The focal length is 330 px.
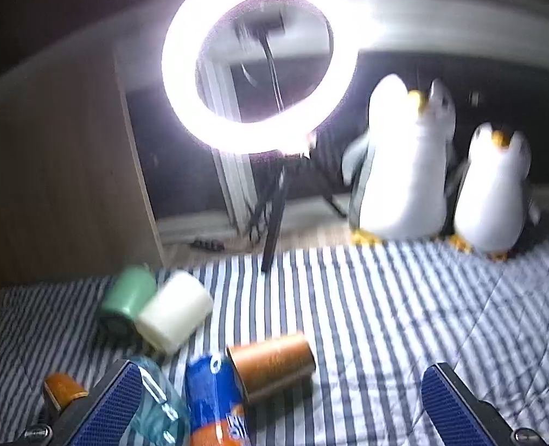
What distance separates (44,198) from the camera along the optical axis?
1.761 ft

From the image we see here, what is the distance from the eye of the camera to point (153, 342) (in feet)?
1.345

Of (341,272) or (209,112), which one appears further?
(341,272)

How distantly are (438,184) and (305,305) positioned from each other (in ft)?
0.957

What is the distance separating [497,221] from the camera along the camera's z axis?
0.440 meters

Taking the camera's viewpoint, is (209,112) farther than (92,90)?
No

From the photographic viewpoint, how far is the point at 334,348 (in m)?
0.391

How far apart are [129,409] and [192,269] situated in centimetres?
48.0

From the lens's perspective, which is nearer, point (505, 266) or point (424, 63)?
point (505, 266)

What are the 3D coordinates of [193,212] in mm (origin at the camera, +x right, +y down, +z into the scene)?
(-175, -25, 708)

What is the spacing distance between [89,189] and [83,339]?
0.849 feet

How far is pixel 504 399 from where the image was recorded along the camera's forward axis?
0.912 feet

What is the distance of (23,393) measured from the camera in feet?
1.210

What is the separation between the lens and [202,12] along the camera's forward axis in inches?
11.72

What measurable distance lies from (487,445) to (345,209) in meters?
0.594

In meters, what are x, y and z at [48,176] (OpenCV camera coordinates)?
(-0.422, -0.101, 0.521)

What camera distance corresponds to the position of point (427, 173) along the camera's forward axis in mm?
489

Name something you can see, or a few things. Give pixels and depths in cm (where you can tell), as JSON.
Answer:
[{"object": "copper cup", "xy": [274, 365], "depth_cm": 32.4}, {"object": "tripod", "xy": [260, 56]}]
